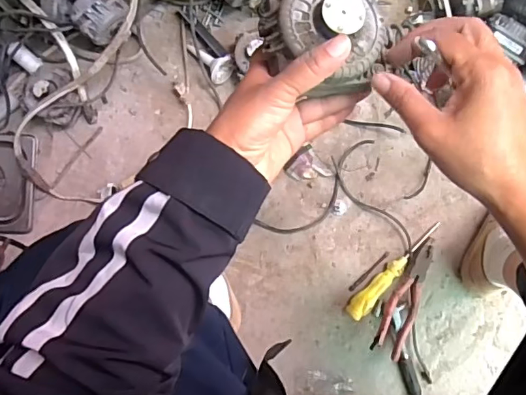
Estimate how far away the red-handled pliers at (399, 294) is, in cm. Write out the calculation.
Edges: (430, 240), (392, 360)
Real span parallel to the image plane: about 20.0 cm
Span in pixels = sqrt((430 - 392)^2 + (360 - 240)^2) = 126 px
Focal length: about 490 px
Distance = focal length * real span / span in pixels = 490 * 20.0 / 126 = 77.8 cm
